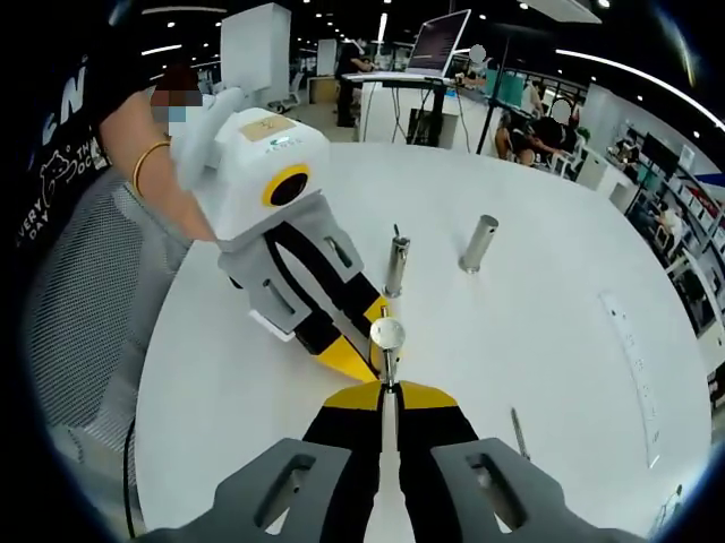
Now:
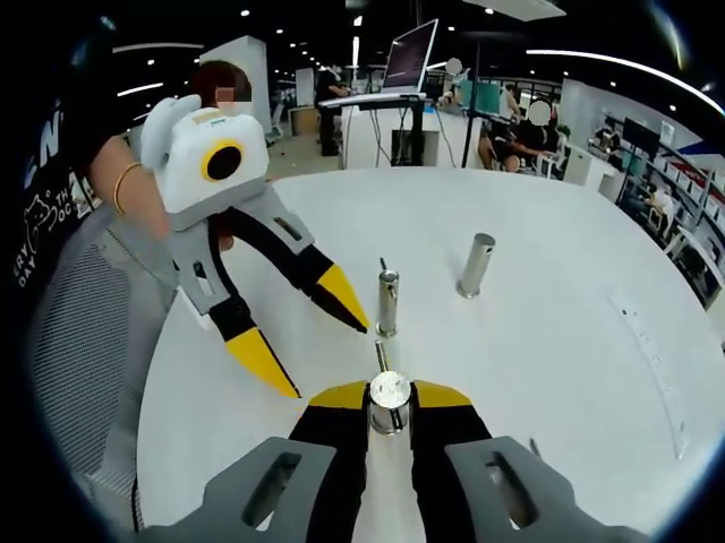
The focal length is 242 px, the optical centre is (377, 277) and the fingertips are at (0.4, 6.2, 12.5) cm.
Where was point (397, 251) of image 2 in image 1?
[407, 222]
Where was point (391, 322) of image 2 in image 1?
[397, 283]
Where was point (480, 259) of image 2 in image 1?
[483, 238]
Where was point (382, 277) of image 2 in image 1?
[395, 241]
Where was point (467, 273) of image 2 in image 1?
[470, 249]
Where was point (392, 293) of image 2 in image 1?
[402, 255]
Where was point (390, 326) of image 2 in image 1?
[395, 286]
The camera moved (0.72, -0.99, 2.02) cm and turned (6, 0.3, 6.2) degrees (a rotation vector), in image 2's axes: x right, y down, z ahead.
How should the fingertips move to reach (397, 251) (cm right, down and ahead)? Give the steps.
Match in image 1: (407, 222)
Lens distortion: small
Without the rotation = (407, 222) rotated by (-6, -0.3, -6.2) degrees = (401, 245)
Disparity in y = 245 − 251 = -6 px, too small to triangulate
Depth by eye ≈ 28.5 cm
Right of the camera = (x − centre x) × depth ÷ focal length = (397 − 377) × 28.5 ÷ 242 = 2.4 cm
Down from the camera = (y − centre y) × depth ÷ focal length = (251 − 277) × 28.5 ÷ 242 = -3.1 cm
Offset = (right, down, depth) − fingertips = (2.4, -3.1, 28.5) − (0.4, 6.2, 12.5) = (2.0, -9.3, 16.0) cm
If I closed now, would that point be between the fingertips? no
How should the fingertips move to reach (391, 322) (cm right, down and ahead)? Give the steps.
Match in image 1: (397, 283)
Lens distortion: small
Without the rotation = (397, 283) rotated by (-6, -0.3, -6.2) degrees = (398, 306)
Disparity in y = 306 − 322 = -16 px
Pixels from centre = 306 − 277 = 29 px
Depth = (focal length × move down − pixels from centre × move ahead) ÷ disparity = (242 × (-0.99) − 29 × 2.02) ÷ (-16) = (-239.58 − 58.58) ÷ (-16) = -298.16 ÷ (-16) = 18.6 cm
Right of the camera = (x − centre x) × depth ÷ focal length = (391 − 377) × 18.6 ÷ 242 = 1.1 cm
Down from the camera = (y − centre y) × depth ÷ focal length = (322 − 277) × 18.6 ÷ 242 = 3.5 cm
Offset = (right, down, depth) − fingertips = (1.1, 3.5, 18.6) − (0.4, 6.2, 12.5) = (0.7, -2.7, 6.1) cm
If I closed now, would that point be between the fingertips? no
